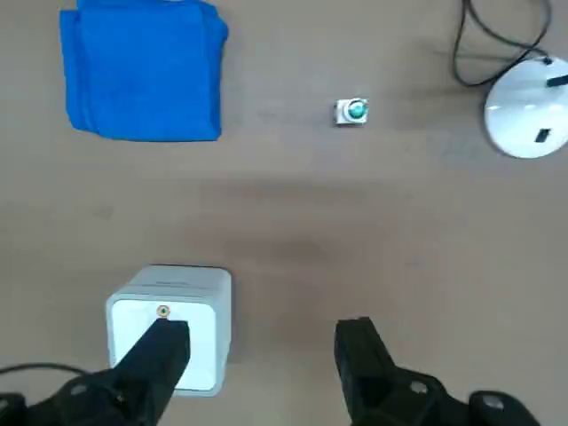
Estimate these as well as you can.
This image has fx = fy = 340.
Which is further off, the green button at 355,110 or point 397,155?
point 397,155
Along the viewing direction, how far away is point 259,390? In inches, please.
about 23.8 inches
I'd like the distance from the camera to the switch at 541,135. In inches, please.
about 19.1 inches
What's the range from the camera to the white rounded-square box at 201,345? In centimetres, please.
about 44.9 centimetres
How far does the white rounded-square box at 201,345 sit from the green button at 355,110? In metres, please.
about 0.360 metres
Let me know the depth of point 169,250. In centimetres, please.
about 54.3 centimetres
